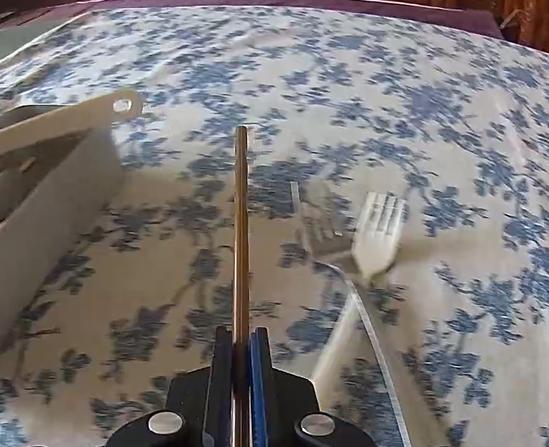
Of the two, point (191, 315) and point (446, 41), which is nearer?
point (191, 315)

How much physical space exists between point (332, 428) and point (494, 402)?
0.468ft

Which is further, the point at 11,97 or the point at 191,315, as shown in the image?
the point at 11,97

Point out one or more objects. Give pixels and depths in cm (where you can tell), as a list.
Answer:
- brown chopstick [240, 220]
- tabletop [514, 160]: 31.4 cm
- metal fork [314, 220]: 26.6 cm

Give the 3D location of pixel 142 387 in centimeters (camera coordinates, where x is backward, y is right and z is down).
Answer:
(-18.6, -6.3, 7.9)

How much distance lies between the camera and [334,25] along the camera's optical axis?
0.555 m

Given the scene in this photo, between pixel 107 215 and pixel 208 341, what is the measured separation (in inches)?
5.01

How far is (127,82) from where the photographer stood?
0.438m

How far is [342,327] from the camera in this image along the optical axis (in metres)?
0.201

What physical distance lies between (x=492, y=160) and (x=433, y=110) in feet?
0.283

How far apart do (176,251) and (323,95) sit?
0.224 metres

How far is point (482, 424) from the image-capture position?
165mm

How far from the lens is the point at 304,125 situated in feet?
1.150

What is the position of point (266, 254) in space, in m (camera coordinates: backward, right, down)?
(-0.246, -0.005, 0.018)

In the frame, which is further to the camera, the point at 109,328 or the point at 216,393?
the point at 109,328

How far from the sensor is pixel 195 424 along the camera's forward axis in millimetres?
81

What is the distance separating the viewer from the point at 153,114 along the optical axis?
1.238 feet

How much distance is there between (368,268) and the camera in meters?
0.234
